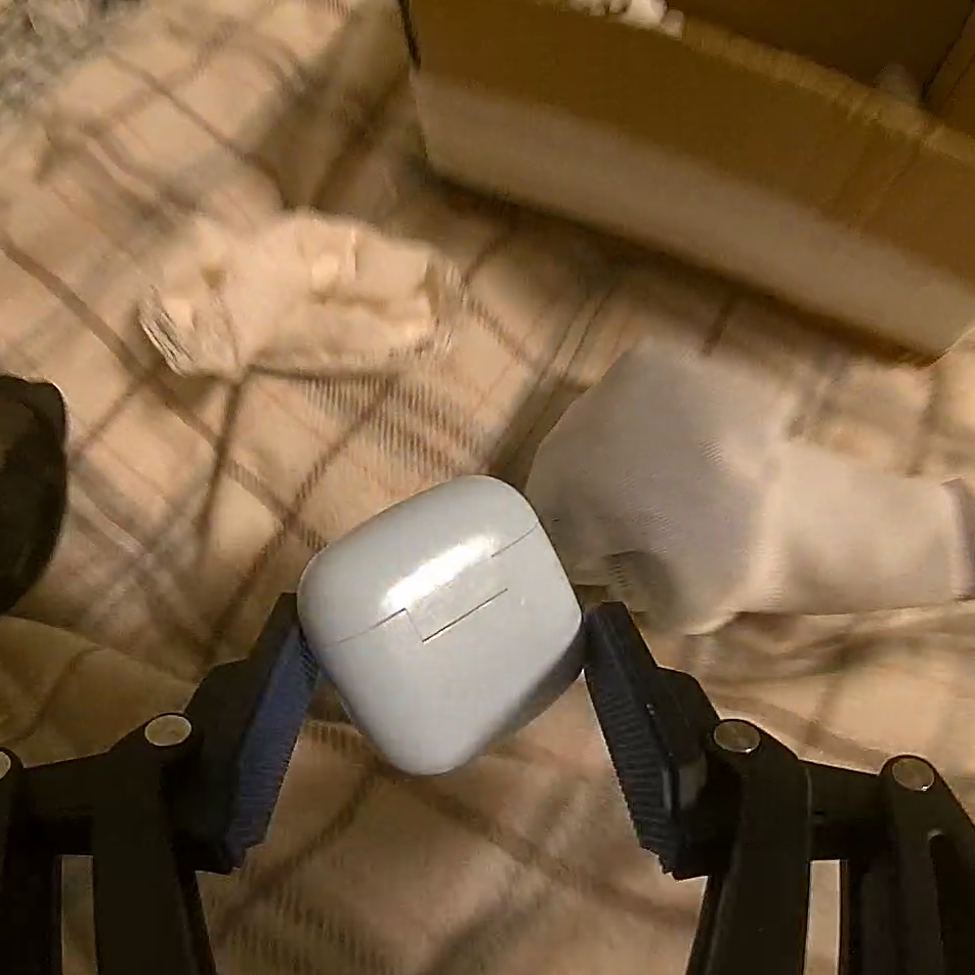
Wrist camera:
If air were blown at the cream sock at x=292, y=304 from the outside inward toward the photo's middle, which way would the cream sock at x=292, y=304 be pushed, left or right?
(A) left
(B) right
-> B
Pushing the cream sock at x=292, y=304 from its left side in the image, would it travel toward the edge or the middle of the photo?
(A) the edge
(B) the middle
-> B
